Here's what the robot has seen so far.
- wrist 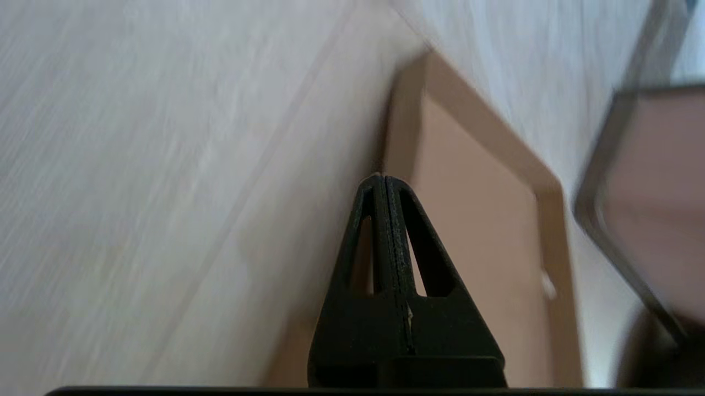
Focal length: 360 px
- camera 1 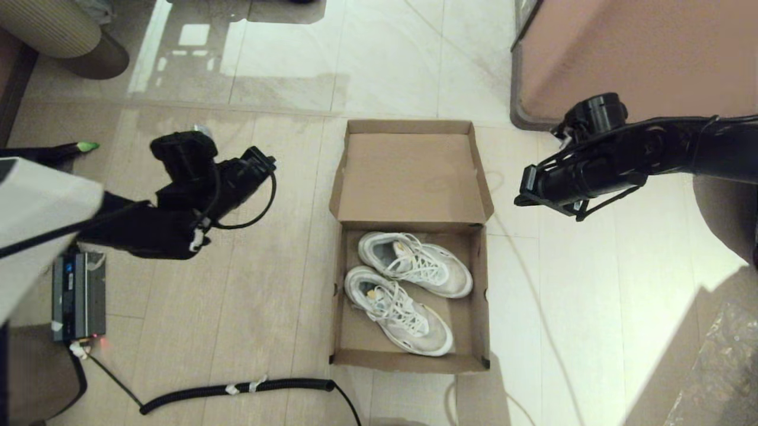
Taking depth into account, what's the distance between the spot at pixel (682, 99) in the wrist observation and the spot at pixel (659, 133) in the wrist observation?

0.068 m.

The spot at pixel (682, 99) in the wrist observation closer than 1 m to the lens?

Yes.

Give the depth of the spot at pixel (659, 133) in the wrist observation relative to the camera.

0.547 m.

